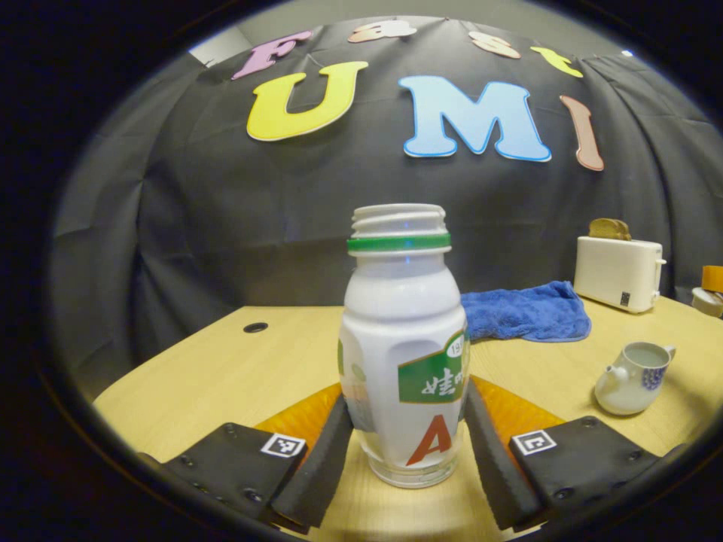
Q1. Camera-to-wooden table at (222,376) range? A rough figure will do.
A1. That's 30 centimeters.

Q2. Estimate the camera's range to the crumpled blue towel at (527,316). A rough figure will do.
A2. Around 34 centimeters.

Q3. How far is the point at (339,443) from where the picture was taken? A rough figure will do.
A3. Approximately 8 centimeters.

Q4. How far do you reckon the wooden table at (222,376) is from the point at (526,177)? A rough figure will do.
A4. Roughly 79 centimeters in a straight line.

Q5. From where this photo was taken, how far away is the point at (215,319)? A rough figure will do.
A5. 69 centimeters or so.

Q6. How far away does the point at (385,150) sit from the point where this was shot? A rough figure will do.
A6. 50 centimeters.

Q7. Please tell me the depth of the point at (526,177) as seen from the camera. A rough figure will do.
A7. Estimated at 44 centimeters.

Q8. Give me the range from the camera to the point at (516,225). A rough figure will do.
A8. About 48 centimeters.

